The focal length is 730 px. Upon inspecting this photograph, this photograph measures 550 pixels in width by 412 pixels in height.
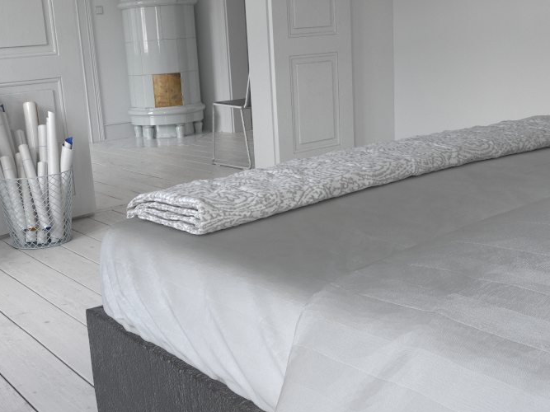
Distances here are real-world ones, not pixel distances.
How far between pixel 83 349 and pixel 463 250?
1466 mm

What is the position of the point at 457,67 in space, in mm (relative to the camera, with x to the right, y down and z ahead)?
(1199, -911, 4960)

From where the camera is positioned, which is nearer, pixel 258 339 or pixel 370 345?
pixel 370 345

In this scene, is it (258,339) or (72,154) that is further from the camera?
(72,154)

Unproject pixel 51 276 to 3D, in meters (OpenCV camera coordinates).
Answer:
(-0.92, 0.29, 2.96)

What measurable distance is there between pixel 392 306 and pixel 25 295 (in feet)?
6.87

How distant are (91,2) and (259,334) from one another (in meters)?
6.52

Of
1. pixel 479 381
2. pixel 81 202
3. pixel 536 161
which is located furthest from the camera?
pixel 81 202

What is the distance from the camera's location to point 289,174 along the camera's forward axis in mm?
1619

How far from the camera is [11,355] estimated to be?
2200 mm

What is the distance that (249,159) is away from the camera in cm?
511

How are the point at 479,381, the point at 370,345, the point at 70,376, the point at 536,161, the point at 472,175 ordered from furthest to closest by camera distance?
the point at 70,376 > the point at 536,161 > the point at 472,175 > the point at 370,345 > the point at 479,381

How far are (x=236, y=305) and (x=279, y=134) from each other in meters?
3.60

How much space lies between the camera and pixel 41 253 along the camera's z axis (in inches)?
131

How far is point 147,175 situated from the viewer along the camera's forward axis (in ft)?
17.0

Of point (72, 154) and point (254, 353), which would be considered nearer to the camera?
point (254, 353)

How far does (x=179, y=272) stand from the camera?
4.35 feet

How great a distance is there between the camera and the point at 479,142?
1881 millimetres

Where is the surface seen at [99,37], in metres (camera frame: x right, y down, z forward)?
(-1.73, -1.66, 7.12)

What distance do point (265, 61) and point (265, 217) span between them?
11.0ft

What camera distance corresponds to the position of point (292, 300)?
1096mm

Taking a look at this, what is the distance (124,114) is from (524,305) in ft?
22.4

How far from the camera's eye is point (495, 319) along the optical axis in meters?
0.90
